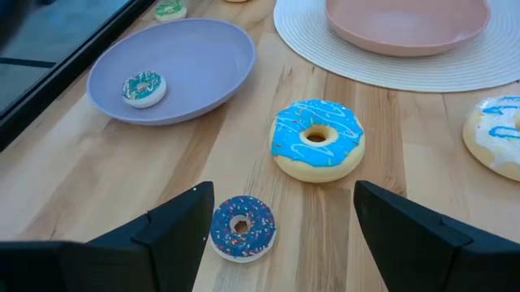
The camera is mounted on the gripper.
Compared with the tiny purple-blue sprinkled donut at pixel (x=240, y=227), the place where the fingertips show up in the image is higher.
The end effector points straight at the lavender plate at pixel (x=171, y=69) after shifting 122 mm left and 38 mm up.
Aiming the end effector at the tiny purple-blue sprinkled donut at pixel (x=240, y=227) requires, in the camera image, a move down.
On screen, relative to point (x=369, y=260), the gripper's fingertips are higher.
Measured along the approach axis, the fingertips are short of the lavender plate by 237 mm.
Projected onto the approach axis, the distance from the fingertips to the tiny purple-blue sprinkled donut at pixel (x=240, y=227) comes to 65 mm.
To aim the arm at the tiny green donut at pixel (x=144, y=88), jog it 138 mm left and 21 mm up.
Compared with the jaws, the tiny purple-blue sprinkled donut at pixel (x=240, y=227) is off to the left.
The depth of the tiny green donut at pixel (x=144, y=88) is 282 mm.
